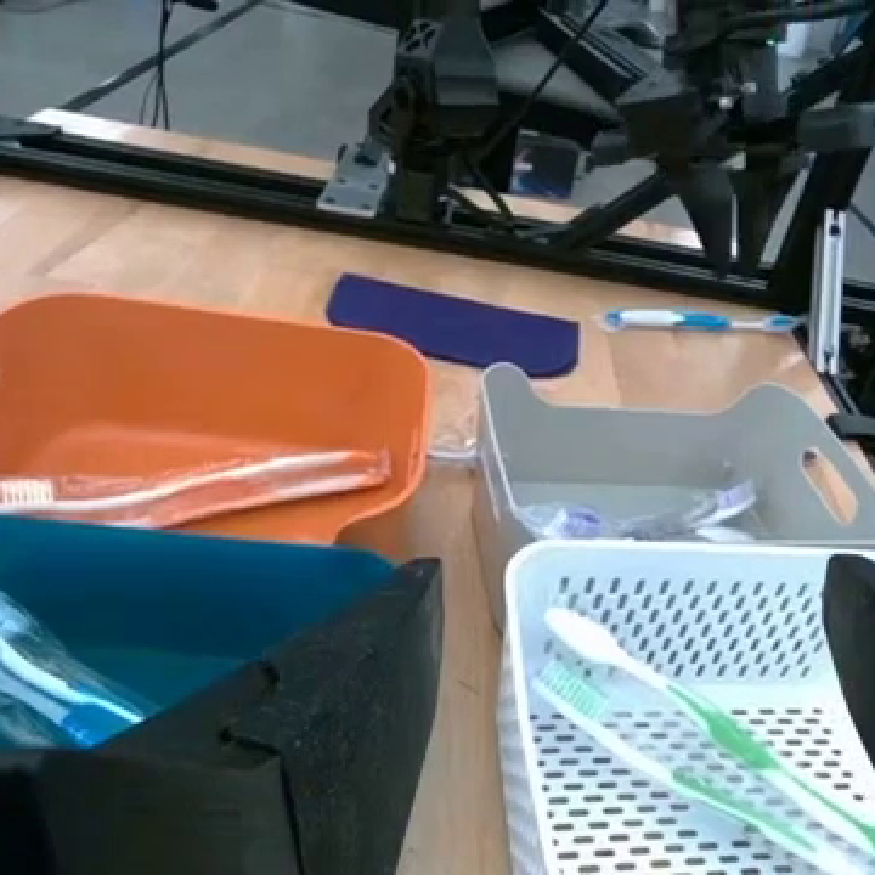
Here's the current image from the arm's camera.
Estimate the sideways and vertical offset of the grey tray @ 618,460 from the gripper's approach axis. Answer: To line the gripper up with the grey tray @ 618,460 in its own frame, it should move 2.5 cm to the right and 11.4 cm down.
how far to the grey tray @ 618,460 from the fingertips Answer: The grey tray @ 618,460 is 36.4 cm away.
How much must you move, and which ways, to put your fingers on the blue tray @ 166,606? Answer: It's 16.5 cm to the left, 11.0 cm down and 17.2 cm forward.
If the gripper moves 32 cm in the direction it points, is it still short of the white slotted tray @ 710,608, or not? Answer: No.
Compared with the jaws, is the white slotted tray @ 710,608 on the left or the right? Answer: Going by the photo, right.
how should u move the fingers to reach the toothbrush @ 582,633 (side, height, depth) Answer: 0.1 cm to the left, 11.7 cm down and 16.6 cm forward, relative to the hand.
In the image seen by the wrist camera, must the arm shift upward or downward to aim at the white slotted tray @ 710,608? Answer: Head down to aim at the white slotted tray @ 710,608.
